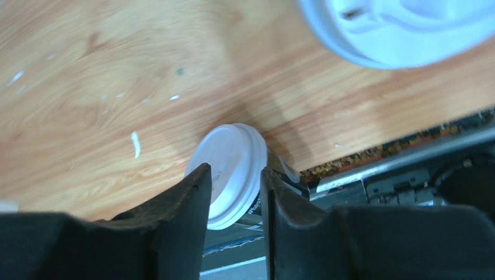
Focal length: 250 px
> What is the lateral distance, with direction, from the gripper tips to the white lid at (231, 149)?
left 0.4 cm
